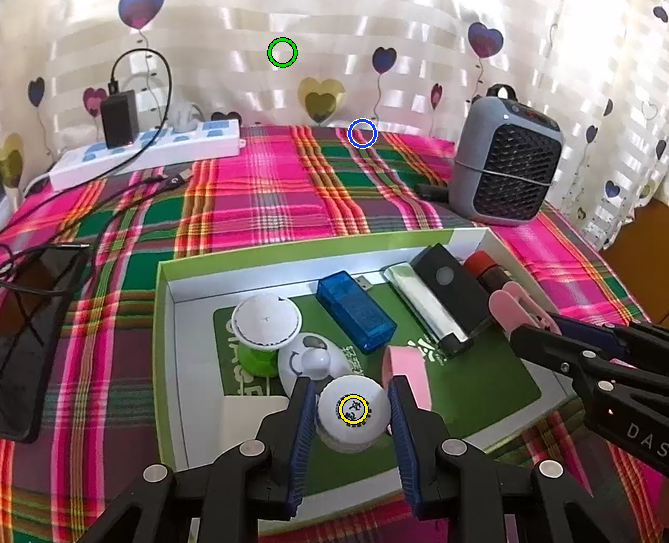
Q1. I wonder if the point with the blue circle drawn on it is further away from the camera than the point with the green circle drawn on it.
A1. yes

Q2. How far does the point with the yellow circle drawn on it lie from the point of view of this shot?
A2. about 10.6 cm

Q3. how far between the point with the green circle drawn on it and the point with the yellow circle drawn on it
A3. about 44.2 cm

